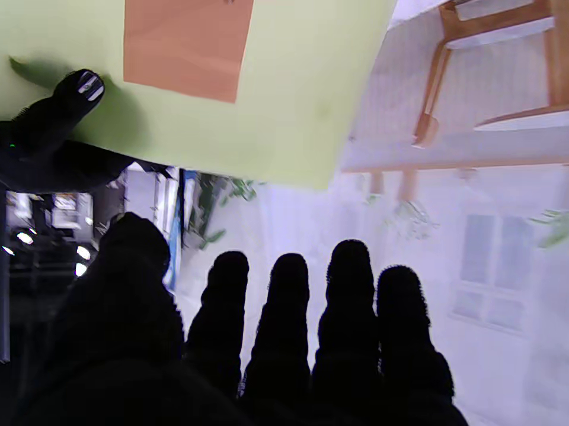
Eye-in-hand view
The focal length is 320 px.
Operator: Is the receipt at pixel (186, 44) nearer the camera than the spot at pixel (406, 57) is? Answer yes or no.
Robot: Yes.
